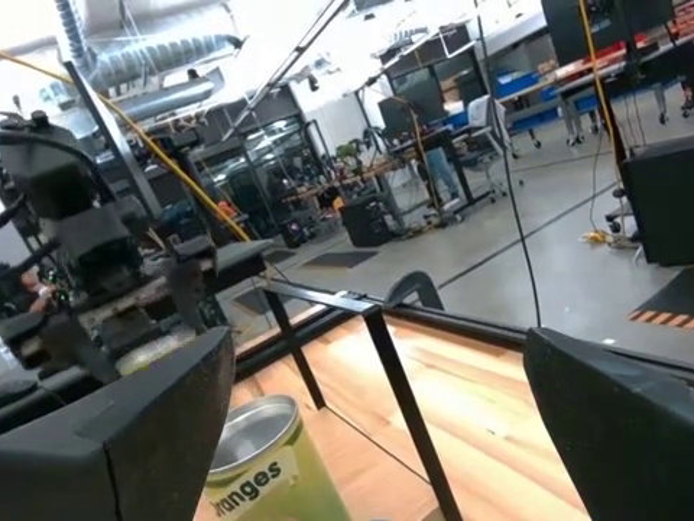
Operator: Tell me the distance from the camera to point (162, 115). I need it in meters. A rough figure will do.
Robot: 4.9
Operator: How much further from the lens than point (489, 374) is point (557, 271), in meters? A rough figure will do.
Robot: 2.5
Operator: Work out how far point (580, 343) is from point (557, 271). I need it in meters. A rough figure will do.
Robot: 3.1
Operator: Is point (474, 252) or point (516, 316) the nearer one?
Robot: point (516, 316)
Operator: distance from camera to point (580, 343), in meters? A rough figure will do.
Robot: 0.1
Operator: In this picture, how far from the camera is point (466, 97), in meters? A rough figure will do.
Robot: 5.1
Operator: Find the distance between point (516, 316) and point (466, 97). I need it in meters. A rough figure will do.
Robot: 3.3
